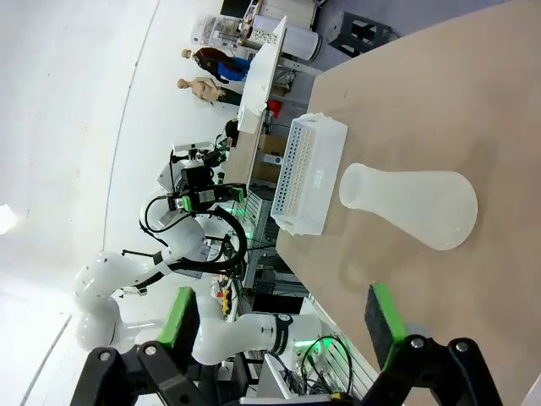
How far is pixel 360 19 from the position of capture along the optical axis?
1.912 m

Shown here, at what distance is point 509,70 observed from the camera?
279 mm

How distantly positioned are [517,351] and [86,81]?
4730 millimetres

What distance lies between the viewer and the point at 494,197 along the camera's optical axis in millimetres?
299

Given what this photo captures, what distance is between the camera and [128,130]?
3.817 metres

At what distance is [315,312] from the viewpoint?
0.912 metres

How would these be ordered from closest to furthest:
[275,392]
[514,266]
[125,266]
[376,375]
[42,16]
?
1. [514,266]
2. [376,375]
3. [125,266]
4. [275,392]
5. [42,16]

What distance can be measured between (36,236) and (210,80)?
3394mm

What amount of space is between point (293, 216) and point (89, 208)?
12.913ft

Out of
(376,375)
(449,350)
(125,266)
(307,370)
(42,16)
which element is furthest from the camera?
(42,16)

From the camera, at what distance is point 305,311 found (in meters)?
0.957

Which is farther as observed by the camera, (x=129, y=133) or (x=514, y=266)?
(x=129, y=133)

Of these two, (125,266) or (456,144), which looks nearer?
(456,144)

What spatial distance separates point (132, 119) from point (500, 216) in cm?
431.6

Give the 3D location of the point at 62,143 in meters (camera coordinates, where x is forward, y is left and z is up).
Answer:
(3.523, 2.925, 0.892)

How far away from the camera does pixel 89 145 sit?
12.028 feet

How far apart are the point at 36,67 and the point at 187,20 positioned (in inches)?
92.77

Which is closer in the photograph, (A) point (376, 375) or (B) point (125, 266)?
(A) point (376, 375)

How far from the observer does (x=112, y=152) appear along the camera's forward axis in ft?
12.426

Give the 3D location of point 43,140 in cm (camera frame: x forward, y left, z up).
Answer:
(341.9, 322.5, 93.9)

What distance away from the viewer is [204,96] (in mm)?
3792

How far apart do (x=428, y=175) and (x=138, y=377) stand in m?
0.344

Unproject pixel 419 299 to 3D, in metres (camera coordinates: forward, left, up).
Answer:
(0.387, -0.208, -0.130)
